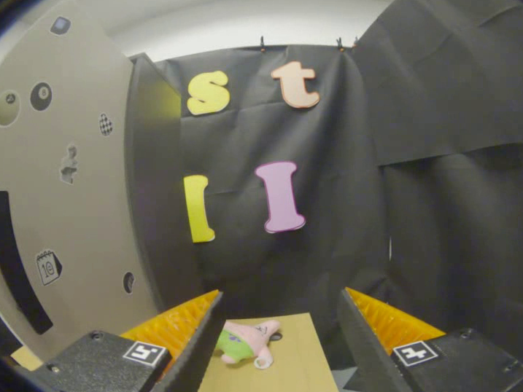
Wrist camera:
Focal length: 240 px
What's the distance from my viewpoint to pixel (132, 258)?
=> Roughly 40.2 centimetres.
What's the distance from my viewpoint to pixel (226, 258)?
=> Roughly 97.4 centimetres.
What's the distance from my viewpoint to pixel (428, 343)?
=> Roughly 5.8 centimetres.
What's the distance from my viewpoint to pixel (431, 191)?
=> Roughly 59.4 centimetres.
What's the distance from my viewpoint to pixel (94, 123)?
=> Roughly 31.7 centimetres.
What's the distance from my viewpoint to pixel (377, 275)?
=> Roughly 89.7 centimetres.
